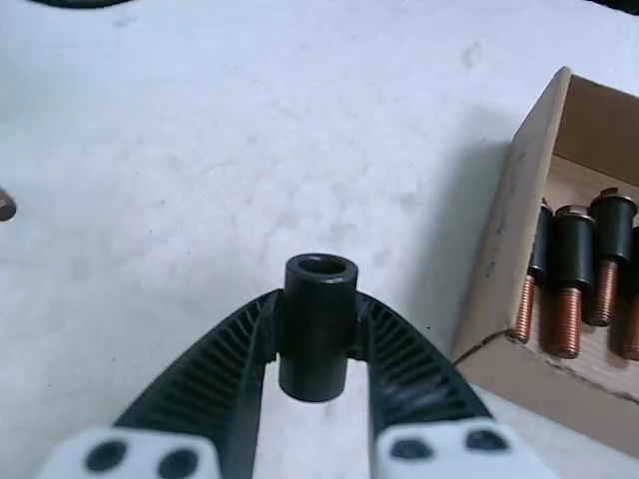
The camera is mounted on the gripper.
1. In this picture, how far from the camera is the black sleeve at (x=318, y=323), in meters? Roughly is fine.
It's about 0.12 meters away.
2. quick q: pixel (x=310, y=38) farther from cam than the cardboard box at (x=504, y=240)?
Yes.
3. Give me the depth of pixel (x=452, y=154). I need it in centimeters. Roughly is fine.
Close to 25 centimeters.
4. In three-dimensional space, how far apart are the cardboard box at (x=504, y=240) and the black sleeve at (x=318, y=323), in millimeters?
They're about 102 millimeters apart.
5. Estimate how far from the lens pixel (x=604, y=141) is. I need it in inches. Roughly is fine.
Maybe 9 inches.
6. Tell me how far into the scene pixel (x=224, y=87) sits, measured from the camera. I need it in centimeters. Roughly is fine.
Close to 26 centimeters.
